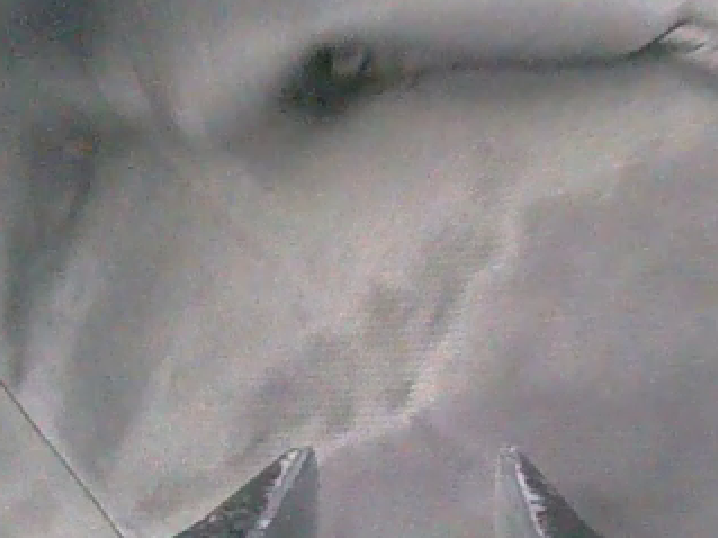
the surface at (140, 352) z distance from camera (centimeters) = 23
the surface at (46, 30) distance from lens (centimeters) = 22
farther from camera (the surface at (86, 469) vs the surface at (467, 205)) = surface at (86, 469)
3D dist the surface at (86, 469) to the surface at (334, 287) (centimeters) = 9
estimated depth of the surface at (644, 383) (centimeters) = 19
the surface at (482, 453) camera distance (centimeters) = 21
